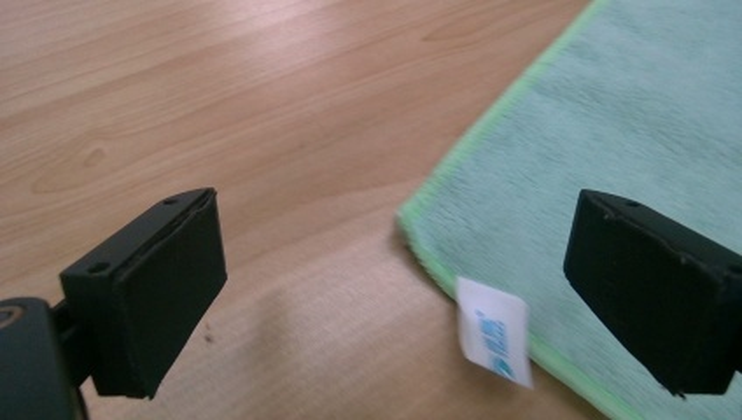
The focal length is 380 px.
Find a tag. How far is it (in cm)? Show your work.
Position in the image: (492, 310)
Edges: (459, 334), (525, 331)
Apparent span = √((525 - 459)² + (334 - 331)²) = 66 px
Real span ≈ 2.2 cm
Distance from the camera = focal length · real span / apparent span = 380 · 2.2 / 66 = 12.7 cm
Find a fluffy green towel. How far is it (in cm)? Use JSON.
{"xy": [615, 121], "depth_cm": 16.7}
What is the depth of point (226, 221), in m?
0.141
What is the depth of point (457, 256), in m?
0.137
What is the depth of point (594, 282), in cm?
8.3
